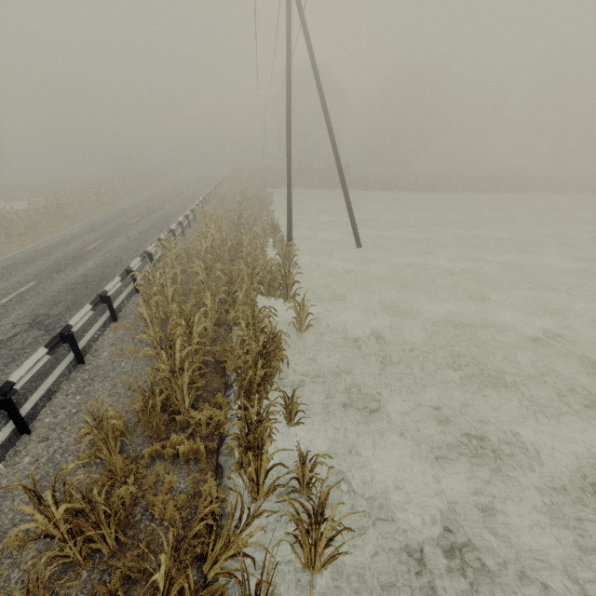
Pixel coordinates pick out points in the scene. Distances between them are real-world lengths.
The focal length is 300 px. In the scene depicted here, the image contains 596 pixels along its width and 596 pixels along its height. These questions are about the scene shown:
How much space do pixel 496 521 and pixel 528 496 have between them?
0.83 metres

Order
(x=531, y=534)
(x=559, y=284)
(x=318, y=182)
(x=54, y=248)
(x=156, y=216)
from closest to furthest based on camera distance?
(x=531, y=534), (x=559, y=284), (x=54, y=248), (x=156, y=216), (x=318, y=182)

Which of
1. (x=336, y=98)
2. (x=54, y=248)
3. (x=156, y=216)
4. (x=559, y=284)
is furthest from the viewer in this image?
(x=336, y=98)

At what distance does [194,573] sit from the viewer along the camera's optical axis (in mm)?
3777

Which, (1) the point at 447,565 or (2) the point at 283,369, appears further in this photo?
(2) the point at 283,369

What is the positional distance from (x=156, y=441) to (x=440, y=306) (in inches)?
388

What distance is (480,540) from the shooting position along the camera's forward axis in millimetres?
4410

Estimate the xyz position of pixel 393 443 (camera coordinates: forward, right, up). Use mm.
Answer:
(5855, 1876, -2864)

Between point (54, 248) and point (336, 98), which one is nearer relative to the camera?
point (54, 248)

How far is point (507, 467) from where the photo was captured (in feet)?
17.8

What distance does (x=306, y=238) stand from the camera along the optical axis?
779 inches

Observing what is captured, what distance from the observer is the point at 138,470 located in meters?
4.75

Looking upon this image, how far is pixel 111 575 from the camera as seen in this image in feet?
12.0

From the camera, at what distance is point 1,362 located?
7.00m

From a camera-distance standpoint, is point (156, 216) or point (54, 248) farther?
point (156, 216)

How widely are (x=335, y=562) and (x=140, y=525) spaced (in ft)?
9.09

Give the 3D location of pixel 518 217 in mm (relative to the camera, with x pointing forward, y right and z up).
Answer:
(23641, 17472, 6390)

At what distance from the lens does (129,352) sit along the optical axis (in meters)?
7.64

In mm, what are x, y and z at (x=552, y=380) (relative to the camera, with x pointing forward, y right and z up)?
(7504, 6413, -2075)
